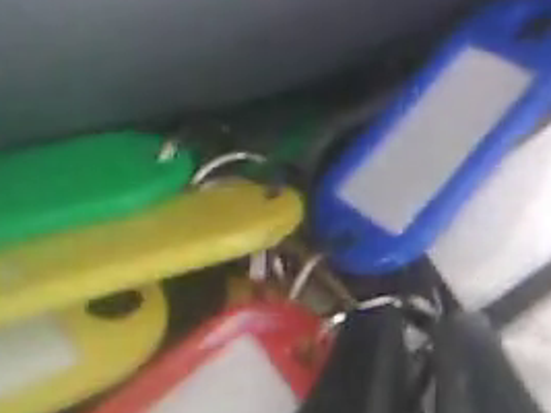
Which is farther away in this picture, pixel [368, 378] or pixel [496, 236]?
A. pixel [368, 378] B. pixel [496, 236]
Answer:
B
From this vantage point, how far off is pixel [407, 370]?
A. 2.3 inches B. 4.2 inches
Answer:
B
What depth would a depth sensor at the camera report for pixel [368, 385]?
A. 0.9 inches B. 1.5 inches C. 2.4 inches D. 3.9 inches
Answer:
D
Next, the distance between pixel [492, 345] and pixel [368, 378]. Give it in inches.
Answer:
0.6 inches
